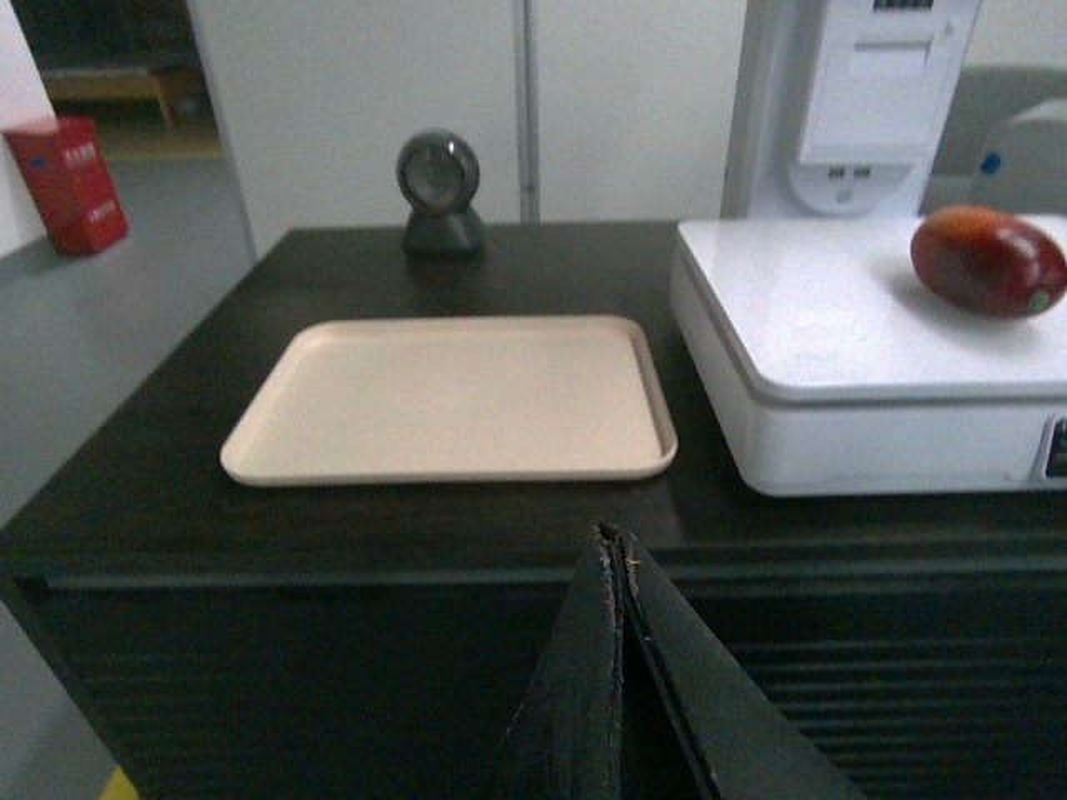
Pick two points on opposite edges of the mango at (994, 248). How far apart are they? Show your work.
True span ≈ 6.5 cm
Endpoints: (974, 311), (1006, 213)
Span in pixels = √((1006 - 974)² + (311 - 213)²) = 103 px
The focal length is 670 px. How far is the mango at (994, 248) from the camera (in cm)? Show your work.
Depth = focal length · true span / span in pixels = 670 · 6.5 / 103 = 42.3 cm
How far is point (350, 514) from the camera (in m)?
0.41
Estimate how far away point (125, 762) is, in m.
0.48
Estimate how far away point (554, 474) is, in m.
0.42
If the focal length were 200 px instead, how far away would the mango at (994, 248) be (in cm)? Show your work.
Depth = focal length · true span / span in pixels = 200 · 6.5 / 103 = 12.6 cm
